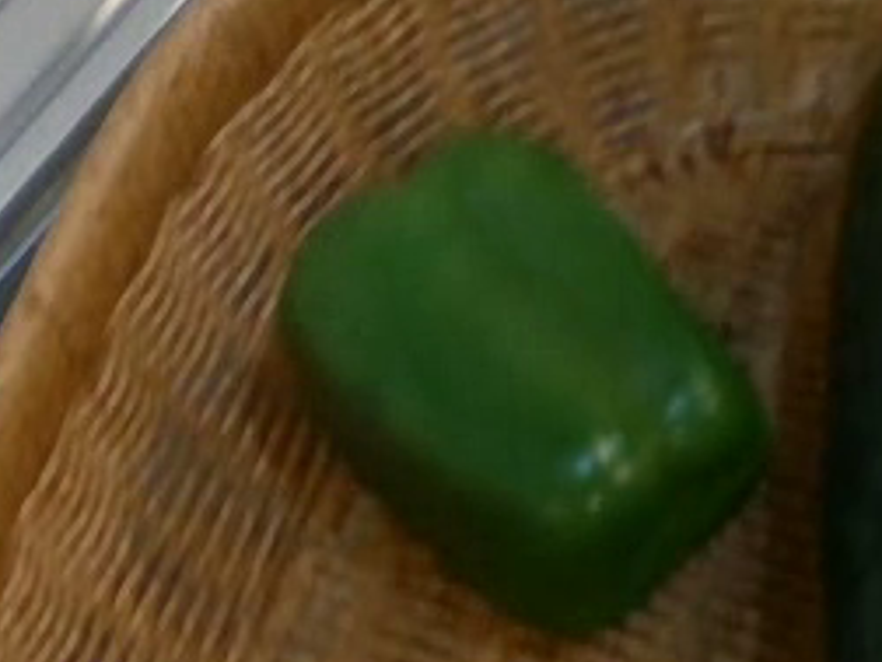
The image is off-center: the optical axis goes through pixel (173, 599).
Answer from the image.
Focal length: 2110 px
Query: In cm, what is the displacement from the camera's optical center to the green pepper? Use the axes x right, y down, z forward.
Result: (6.0, -3.8, 36.1)
